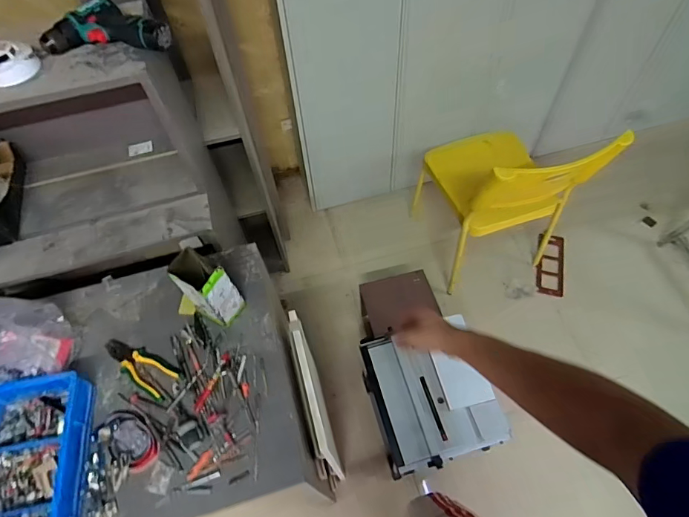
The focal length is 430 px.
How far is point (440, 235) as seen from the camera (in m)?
1.837

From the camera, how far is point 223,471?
810 millimetres

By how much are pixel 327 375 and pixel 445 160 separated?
37.57 inches

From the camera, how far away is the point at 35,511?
77.6 cm

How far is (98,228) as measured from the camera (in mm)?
1014

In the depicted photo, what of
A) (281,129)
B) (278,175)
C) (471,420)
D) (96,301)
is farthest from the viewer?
(278,175)

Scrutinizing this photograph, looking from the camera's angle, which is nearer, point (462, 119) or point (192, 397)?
point (192, 397)

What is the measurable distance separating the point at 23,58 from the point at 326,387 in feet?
4.428

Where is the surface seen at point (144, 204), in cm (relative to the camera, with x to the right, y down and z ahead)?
(-48.2, -13.0, 103.4)

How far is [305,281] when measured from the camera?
1.863 metres

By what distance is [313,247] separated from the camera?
6.399 ft

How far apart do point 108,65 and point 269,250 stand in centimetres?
112.4

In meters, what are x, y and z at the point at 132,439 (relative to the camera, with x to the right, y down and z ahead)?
(-0.412, 0.351, 0.835)

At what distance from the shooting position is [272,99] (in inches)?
72.53

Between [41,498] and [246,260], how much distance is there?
59.7 cm

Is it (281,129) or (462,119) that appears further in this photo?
(281,129)

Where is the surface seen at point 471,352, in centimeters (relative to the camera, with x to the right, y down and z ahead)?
(18.2, 13.5, 61.3)

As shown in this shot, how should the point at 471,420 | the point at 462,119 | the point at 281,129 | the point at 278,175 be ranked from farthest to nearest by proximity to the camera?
the point at 278,175 > the point at 281,129 > the point at 462,119 > the point at 471,420

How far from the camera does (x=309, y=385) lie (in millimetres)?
1033

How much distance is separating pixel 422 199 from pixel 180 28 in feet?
3.554

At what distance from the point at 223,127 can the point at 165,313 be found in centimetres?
57.2

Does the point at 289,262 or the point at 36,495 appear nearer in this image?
the point at 36,495

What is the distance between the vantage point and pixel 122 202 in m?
1.036
